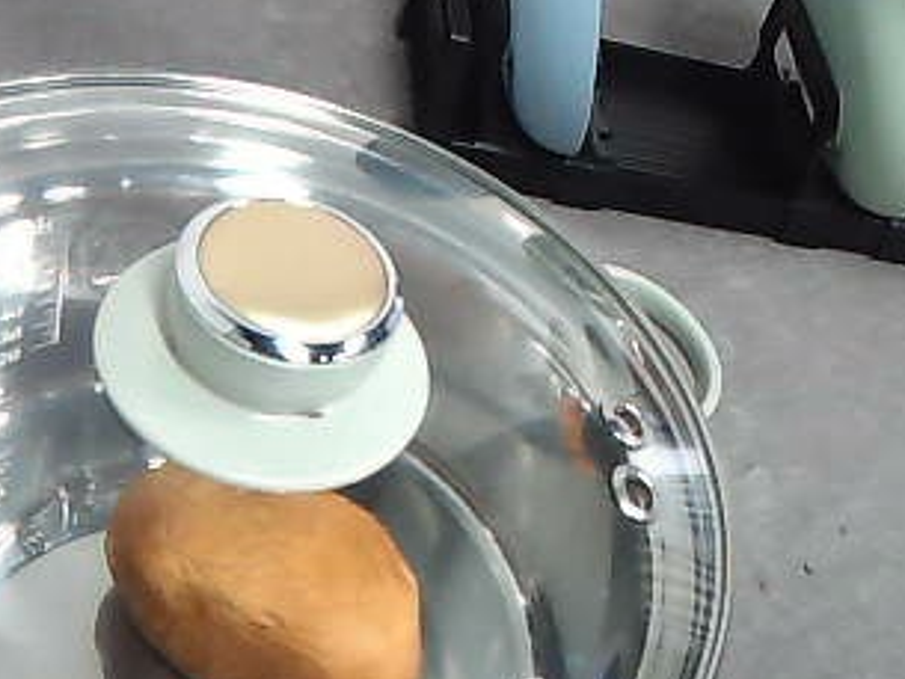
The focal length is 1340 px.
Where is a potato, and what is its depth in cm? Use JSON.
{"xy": [280, 603], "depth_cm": 33.6}
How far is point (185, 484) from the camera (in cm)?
34.2
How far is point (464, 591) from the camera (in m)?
0.423
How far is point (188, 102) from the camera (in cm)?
36.7
